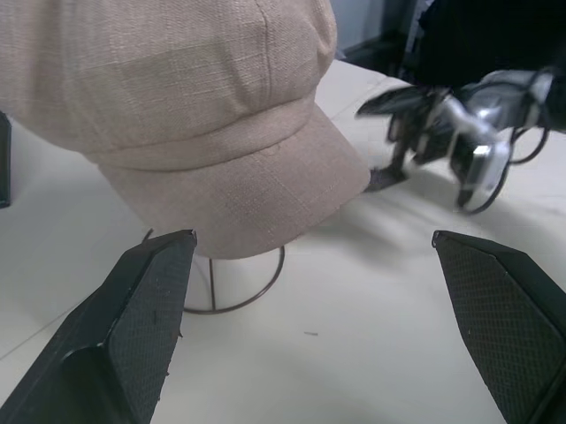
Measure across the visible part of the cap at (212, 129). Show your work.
Real size ≈ 17.1 cm
Endpoints: (28, 129), (336, 129)
Size in the image = 336 - 28 = 308 px
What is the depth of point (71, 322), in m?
0.062
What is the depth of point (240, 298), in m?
0.327
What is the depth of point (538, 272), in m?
0.071
